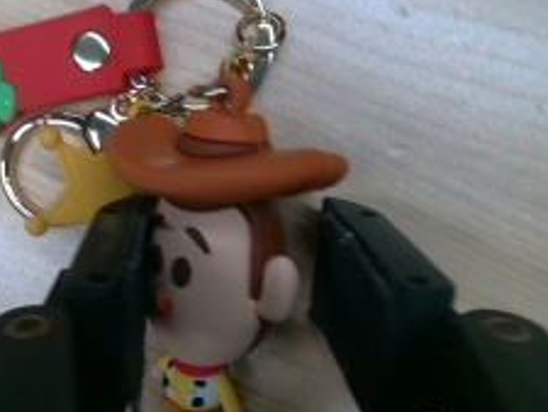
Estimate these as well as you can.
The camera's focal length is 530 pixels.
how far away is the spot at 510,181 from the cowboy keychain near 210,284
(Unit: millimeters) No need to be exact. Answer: 68 mm
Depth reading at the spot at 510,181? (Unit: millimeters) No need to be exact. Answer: 115 mm
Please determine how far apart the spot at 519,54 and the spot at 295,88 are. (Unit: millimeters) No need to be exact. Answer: 44 mm
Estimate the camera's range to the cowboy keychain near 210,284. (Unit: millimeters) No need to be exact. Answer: 82 mm
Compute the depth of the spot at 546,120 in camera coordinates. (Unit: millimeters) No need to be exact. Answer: 115 mm
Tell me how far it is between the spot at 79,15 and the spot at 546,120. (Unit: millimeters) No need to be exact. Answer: 95 mm
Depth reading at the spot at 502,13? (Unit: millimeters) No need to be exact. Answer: 113 mm
